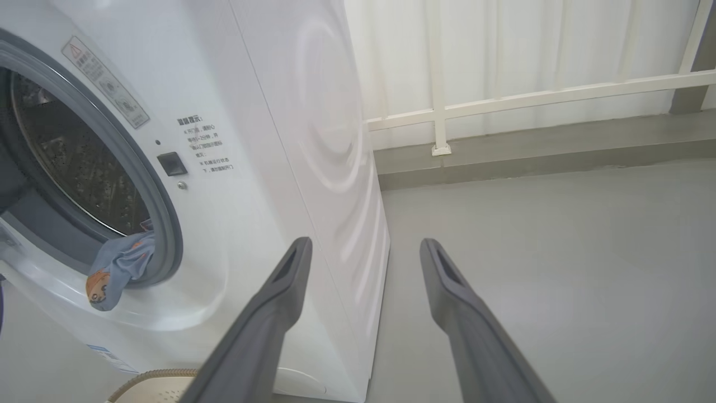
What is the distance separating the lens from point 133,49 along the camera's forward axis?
18.3 centimetres

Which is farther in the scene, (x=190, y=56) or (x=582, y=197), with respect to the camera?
(x=582, y=197)

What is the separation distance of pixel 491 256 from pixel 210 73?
27.52 inches

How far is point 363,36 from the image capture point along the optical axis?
0.983 meters

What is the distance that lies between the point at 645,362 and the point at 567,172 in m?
0.692

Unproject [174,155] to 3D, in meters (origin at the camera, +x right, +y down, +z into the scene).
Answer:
(-0.168, -0.063, 0.249)

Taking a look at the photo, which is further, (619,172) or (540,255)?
(619,172)

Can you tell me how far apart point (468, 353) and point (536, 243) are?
2.506 ft

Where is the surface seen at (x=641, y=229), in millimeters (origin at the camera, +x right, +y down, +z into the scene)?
(700, 14, 644)

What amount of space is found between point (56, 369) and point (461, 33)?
5.207 feet

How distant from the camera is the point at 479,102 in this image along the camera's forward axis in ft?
3.286

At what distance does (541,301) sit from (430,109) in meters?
0.780

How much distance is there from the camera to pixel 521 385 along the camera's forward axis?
0.056m

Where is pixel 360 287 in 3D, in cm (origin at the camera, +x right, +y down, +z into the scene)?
(0.5, 11.1, 47.8)

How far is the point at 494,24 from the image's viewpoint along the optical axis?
0.876 m

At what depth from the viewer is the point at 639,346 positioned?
0.443 metres

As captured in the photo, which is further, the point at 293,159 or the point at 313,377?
the point at 313,377

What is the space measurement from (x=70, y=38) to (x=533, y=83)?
3.875 ft

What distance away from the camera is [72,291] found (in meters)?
0.443

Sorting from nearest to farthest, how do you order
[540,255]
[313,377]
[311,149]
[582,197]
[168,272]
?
[311,149] < [168,272] < [313,377] < [540,255] < [582,197]

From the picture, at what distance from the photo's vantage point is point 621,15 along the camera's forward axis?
2.543 ft

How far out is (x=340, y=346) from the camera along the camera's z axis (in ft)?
1.215

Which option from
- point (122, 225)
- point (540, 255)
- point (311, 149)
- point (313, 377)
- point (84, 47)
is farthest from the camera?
point (540, 255)
